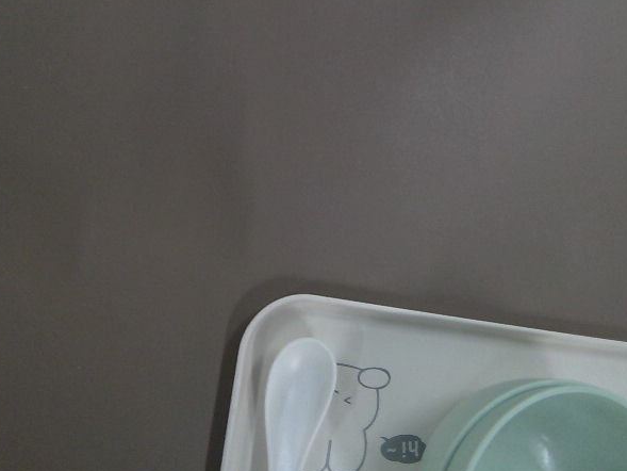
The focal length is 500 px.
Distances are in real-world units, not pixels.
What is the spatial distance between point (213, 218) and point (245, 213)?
1.8 cm

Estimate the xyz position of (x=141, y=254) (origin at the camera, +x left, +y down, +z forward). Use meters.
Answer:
(0.091, 0.010, 0.259)

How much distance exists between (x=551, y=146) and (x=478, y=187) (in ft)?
0.195

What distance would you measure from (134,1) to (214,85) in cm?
6.0

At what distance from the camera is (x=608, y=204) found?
0.326 metres

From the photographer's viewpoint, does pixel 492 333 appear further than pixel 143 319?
Yes

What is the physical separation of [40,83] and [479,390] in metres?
0.293

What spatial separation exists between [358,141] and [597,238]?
17.2cm

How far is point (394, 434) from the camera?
11.17 inches

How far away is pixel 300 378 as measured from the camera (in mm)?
257

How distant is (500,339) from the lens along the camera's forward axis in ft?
0.988

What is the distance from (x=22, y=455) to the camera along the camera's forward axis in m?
0.243

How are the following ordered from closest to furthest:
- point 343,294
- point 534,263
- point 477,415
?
point 477,415 → point 343,294 → point 534,263

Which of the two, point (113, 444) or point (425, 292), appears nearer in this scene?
point (113, 444)

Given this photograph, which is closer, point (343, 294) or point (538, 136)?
point (343, 294)

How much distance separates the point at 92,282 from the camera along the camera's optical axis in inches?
9.98

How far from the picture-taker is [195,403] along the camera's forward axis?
0.861 ft

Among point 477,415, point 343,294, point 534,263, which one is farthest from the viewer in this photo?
point 534,263

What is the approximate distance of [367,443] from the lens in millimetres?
280

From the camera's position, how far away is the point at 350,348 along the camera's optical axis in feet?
0.918

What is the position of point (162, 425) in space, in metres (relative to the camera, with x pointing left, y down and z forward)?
(0.079, 0.099, 0.258)

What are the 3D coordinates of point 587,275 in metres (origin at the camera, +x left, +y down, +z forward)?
(-0.176, 0.026, 0.320)

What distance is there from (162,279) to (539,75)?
26.3cm
